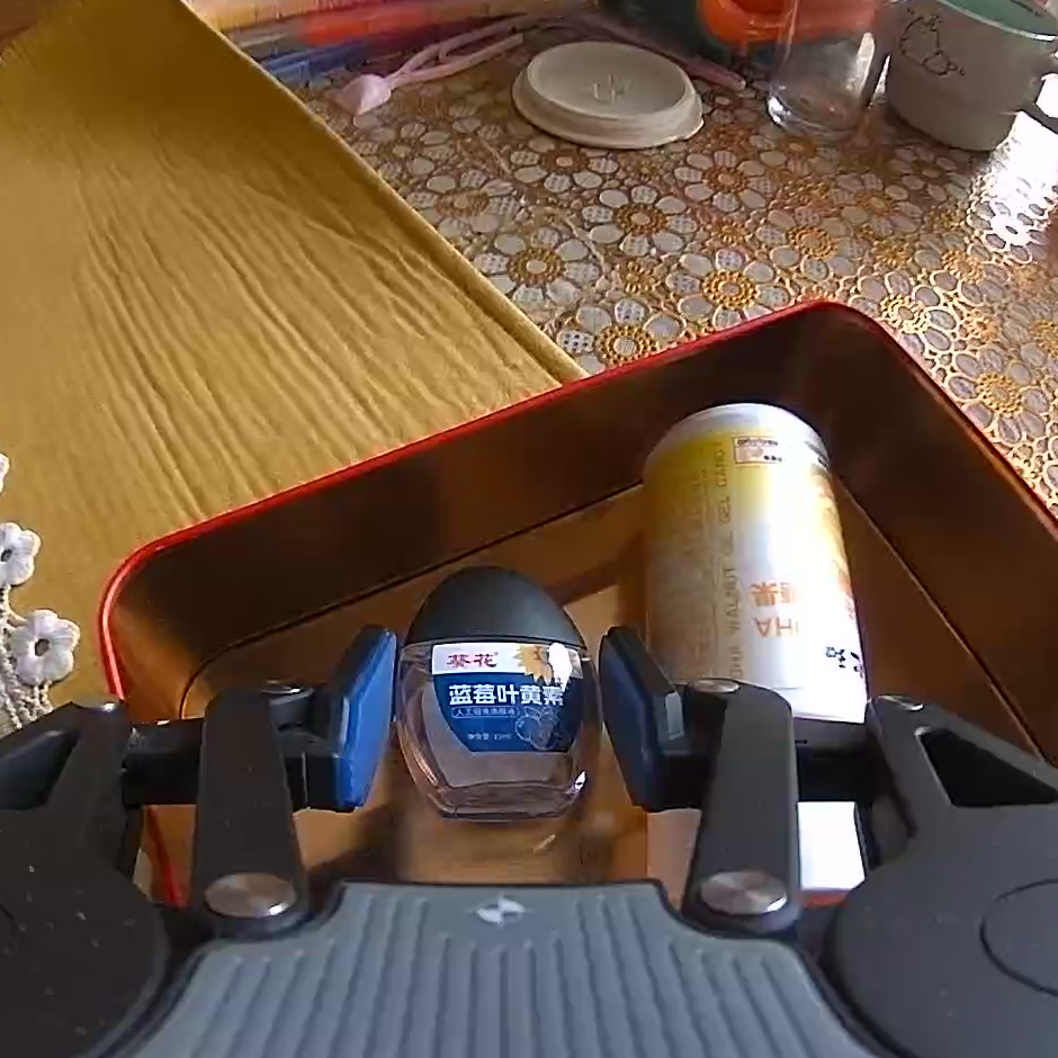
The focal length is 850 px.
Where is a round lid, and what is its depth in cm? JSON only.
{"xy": [609, 90], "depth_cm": 34.6}
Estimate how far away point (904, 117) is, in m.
0.355
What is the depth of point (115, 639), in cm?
13.5
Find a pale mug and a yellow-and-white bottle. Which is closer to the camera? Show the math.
Pale mug: at (975, 56), depth ≈ 30.0 cm
Yellow-and-white bottle: at (744, 563), depth ≈ 15.7 cm
Depths: 15.7 < 30.0
Answer: yellow-and-white bottle
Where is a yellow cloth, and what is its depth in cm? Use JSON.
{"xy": [148, 236], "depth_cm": 29.4}
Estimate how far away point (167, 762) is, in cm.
8.8
